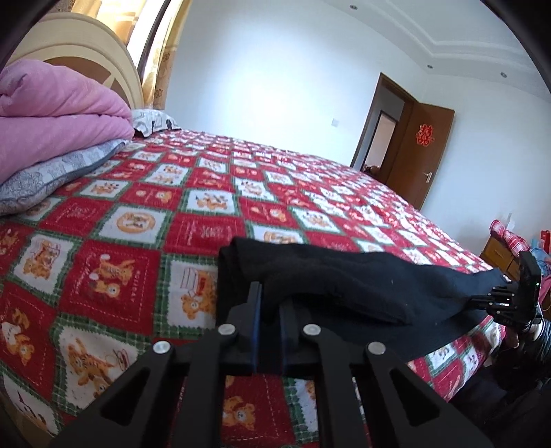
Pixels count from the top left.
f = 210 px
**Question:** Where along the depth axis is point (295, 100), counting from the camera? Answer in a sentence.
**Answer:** Point (295, 100) has a depth from the camera of 80.9in.

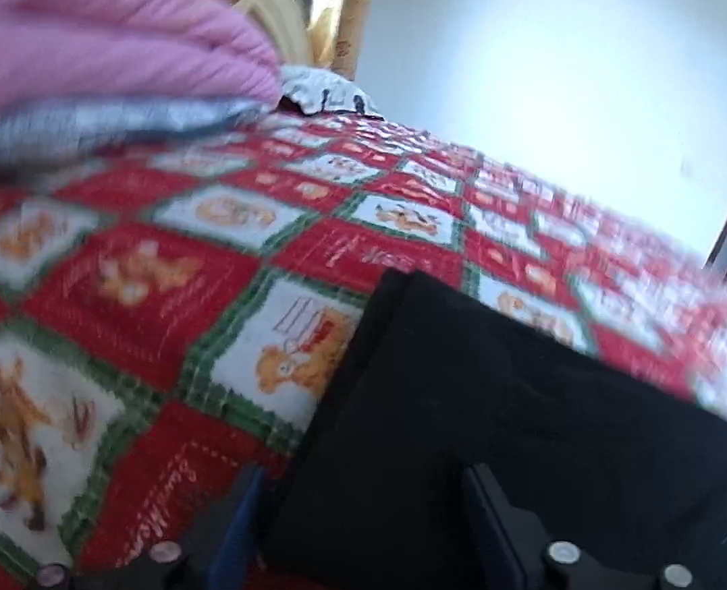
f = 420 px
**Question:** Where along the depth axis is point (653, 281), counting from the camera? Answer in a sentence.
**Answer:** Point (653, 281) has a depth from the camera of 22.0in.

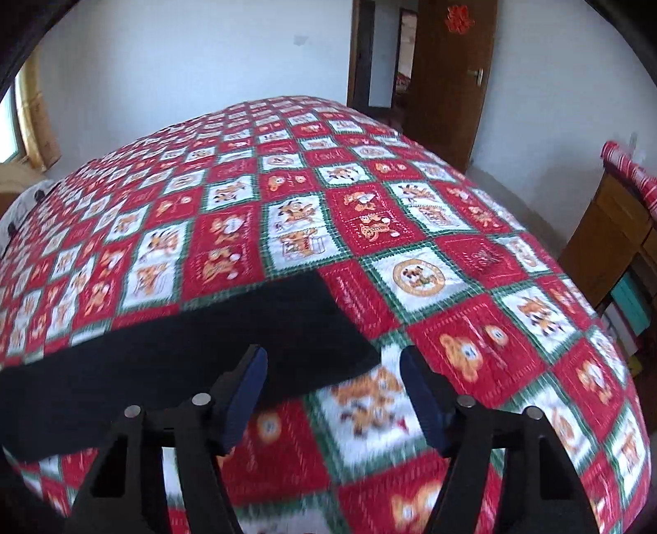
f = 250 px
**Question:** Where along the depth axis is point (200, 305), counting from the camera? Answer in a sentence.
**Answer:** Point (200, 305) has a depth from the camera of 9.0in.

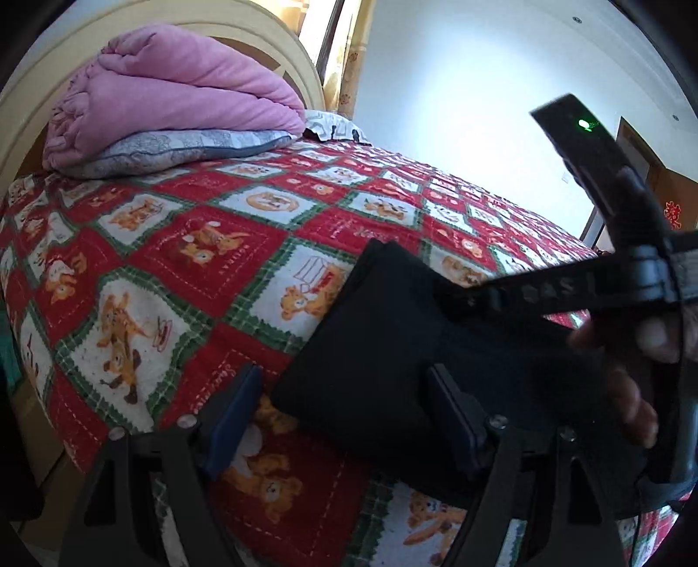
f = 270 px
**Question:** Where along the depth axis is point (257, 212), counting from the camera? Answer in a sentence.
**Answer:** Point (257, 212) has a depth from the camera of 9.1in.

